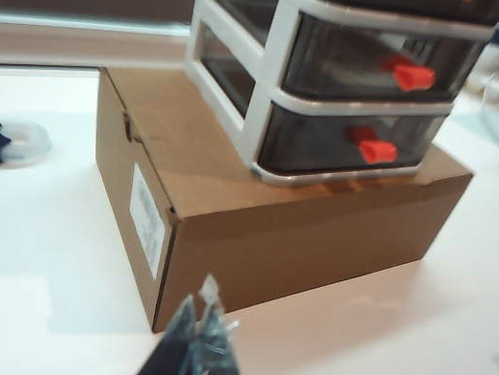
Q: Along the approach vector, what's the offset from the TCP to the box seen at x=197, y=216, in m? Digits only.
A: 0.113
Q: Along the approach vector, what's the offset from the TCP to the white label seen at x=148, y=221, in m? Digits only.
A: 0.134
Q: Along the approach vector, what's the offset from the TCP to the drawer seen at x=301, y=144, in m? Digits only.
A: 0.162
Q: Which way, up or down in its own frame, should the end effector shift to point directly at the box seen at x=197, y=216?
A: down
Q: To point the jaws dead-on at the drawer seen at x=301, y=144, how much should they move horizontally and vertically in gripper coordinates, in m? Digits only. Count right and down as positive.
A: [0.043, 0.045]
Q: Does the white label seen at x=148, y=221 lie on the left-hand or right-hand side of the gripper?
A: left
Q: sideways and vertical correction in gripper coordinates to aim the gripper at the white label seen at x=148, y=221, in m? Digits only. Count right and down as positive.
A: [-0.047, 0.081]
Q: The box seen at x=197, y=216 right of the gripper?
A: No.
